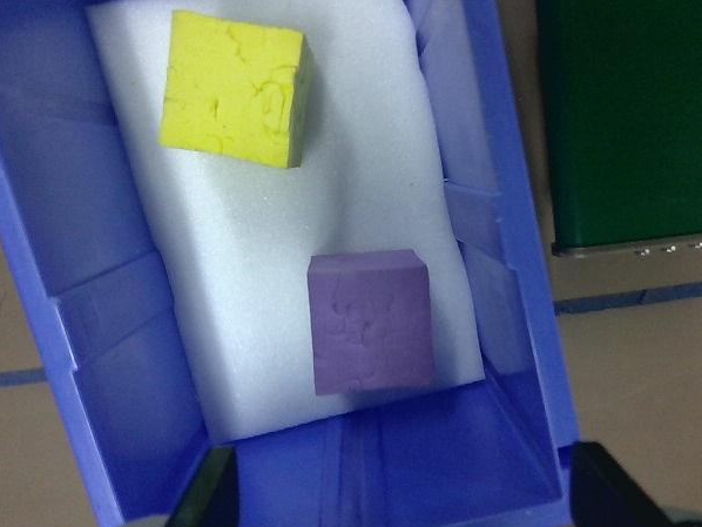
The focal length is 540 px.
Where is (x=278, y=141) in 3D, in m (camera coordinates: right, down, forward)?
(-0.033, -0.056, 0.248)

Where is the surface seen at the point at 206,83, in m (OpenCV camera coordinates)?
(-0.065, -0.081, 0.245)

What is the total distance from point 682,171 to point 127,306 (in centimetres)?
28.4

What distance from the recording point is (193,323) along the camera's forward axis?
1.059 ft

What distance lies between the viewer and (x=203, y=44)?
242 millimetres

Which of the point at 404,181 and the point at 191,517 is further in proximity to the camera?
the point at 404,181

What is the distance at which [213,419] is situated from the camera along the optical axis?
33.0cm

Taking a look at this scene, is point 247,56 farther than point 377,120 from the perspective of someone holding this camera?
No

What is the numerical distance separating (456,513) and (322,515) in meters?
0.062

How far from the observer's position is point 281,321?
32.2 centimetres

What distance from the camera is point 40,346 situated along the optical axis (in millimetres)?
214

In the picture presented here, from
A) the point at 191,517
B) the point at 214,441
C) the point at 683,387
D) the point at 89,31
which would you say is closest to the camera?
the point at 191,517

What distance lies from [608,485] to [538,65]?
25.3 centimetres

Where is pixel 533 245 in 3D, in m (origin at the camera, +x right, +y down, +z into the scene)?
(0.070, -0.007, 0.208)

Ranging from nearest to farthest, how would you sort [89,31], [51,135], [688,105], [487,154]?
1. [487,154]
2. [51,135]
3. [688,105]
4. [89,31]

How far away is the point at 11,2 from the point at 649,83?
11.64 inches

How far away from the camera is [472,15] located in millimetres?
196

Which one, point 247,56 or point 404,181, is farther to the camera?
point 404,181

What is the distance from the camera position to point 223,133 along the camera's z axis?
0.814ft

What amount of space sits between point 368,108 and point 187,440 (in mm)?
210

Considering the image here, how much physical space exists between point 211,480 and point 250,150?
16.2cm

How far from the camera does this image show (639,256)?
34.5 centimetres

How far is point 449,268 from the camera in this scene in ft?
1.039
